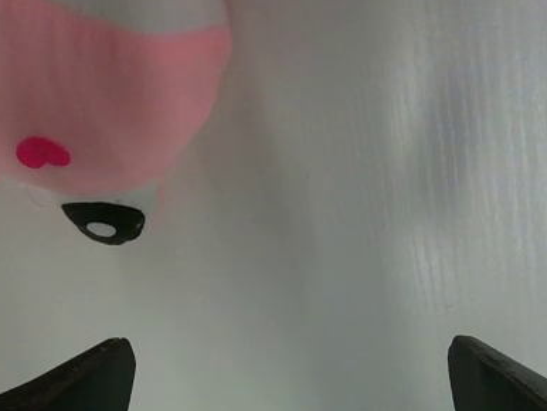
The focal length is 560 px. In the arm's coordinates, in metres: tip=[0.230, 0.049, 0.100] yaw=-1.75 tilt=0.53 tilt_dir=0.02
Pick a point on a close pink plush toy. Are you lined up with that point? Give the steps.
Close pink plush toy: at (55, 64)
Where the gripper would land: (314, 256)
Gap right in the image ~ -0.057 m
Gap up in the image ~ 0.074 m
Image right, in the arm's axes = (cos(yaw), sin(yaw)) = (cos(-1.75), sin(-1.75)) = (-0.178, -0.984)
Image up, in the arm's axes = (-sin(yaw), cos(yaw)) = (0.984, -0.178)
Move = gap right * image right + gap up * image up = -0.057 * (-0.178, -0.984) + 0.074 * (0.984, -0.178) = (0.083, 0.043) m
New position = tip + move = (0.230, 0.049) + (0.083, 0.043) = (0.313, 0.092) m
Length of the move = sqrt(0.083**2 + 0.043**2) = 0.093 m
Lined up (within 0.02 m)? 0.093 >= 0.02, so no
